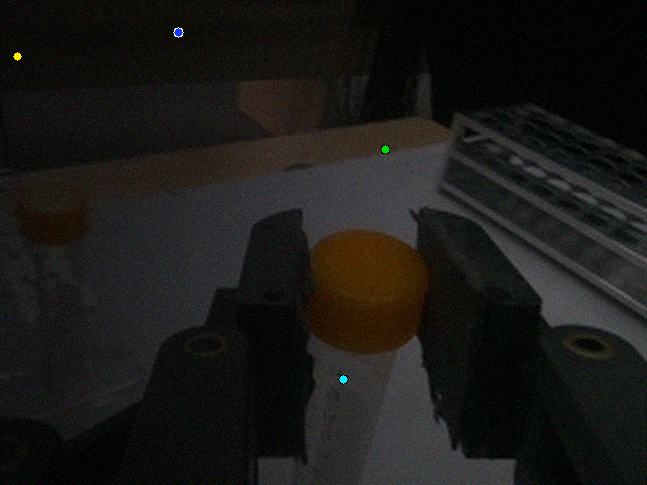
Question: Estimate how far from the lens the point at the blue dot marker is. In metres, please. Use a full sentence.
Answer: Looking through the camera, the point at the blue dot marker is about 1.518 m away.

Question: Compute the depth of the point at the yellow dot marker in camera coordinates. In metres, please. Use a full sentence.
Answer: The point at the yellow dot marker sits 1.321 m from the camera.

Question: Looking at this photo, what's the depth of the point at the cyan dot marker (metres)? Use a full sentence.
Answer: The point at the cyan dot marker has a depth from the camera of 0.103 m.

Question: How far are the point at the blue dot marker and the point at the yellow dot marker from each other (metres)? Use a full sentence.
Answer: The estimated distance from the point at the yellow dot marker to the point at the blue dot marker is 0.411 m.

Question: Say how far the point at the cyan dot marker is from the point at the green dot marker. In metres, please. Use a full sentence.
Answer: The distance separating the point at the cyan dot marker and the point at the green dot marker is roughly 0.525 m.

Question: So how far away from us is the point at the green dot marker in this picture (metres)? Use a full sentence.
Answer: The range from the camera to the point at the green dot marker is 0.610 m.

